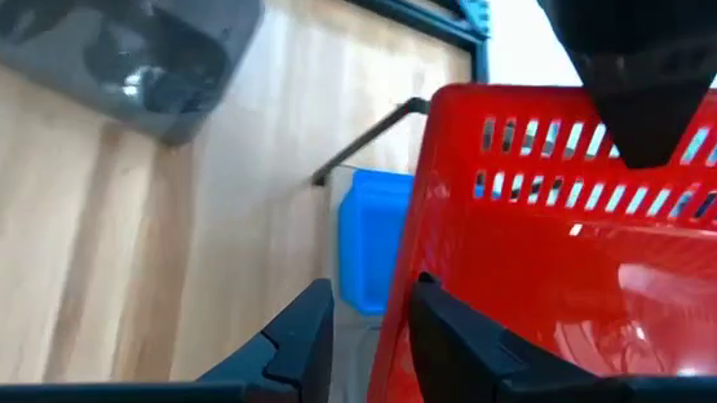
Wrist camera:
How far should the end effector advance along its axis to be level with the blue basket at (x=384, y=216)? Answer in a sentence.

Along the gripper's pointing direction, the blue basket at (x=384, y=216) lies ahead of the fingertips by 0.277 m.

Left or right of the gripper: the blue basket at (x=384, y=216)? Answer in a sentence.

For alignment with the blue basket at (x=384, y=216), the direction of travel is right.

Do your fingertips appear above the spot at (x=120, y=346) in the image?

Yes.

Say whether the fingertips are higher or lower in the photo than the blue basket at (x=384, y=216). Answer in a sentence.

In the photo, the fingertips appear lower than the blue basket at (x=384, y=216).

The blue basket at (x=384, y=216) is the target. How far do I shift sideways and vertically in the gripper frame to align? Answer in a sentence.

To line the gripper up with the blue basket at (x=384, y=216) in its own frame, it should move 0.037 m to the right and 0.076 m down.

